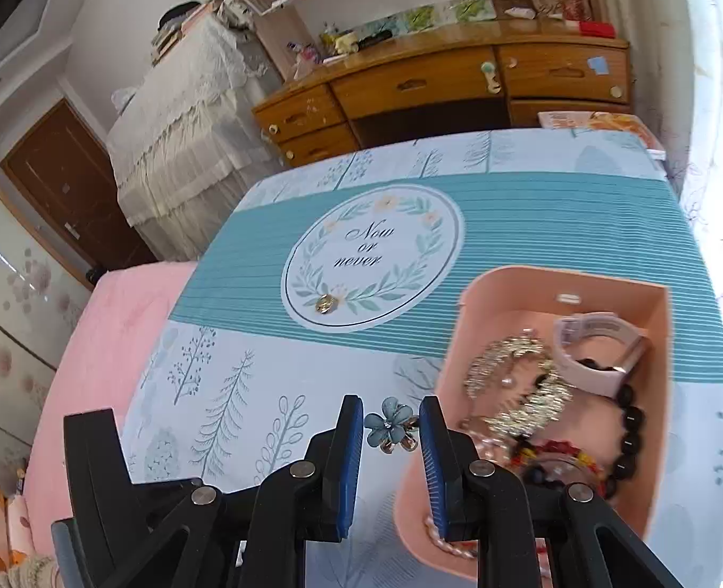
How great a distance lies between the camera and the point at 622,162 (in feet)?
0.83

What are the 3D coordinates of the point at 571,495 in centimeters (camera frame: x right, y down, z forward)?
(4.9, 4.7, 5.5)

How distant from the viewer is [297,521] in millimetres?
59

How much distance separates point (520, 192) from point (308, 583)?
38.0cm

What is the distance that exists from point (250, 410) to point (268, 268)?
178 mm

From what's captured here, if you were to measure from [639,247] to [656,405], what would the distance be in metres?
0.15

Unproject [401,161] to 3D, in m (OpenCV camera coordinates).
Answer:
(0.051, -0.179, 0.411)

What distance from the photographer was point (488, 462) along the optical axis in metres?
0.07

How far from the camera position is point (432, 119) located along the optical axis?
0.82 meters

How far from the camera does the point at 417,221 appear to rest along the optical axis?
1.045 ft

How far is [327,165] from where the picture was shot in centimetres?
50.0

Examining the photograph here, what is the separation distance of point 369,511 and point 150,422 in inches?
12.37

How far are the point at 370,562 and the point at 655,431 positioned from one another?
0.18 metres

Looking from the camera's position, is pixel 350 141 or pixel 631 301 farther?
pixel 350 141

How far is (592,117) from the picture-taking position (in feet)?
1.57

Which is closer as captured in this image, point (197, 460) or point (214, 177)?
point (197, 460)

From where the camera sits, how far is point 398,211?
342 millimetres

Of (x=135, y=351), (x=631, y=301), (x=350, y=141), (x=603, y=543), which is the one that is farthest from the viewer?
(x=350, y=141)

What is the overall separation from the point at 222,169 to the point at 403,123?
0.71 meters

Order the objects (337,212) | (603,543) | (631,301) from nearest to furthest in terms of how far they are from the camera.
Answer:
(603,543) < (631,301) < (337,212)

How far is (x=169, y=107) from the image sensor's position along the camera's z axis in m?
1.12

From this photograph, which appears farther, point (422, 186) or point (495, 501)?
point (422, 186)

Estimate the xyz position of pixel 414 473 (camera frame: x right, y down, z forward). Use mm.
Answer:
(25, 88, 141)
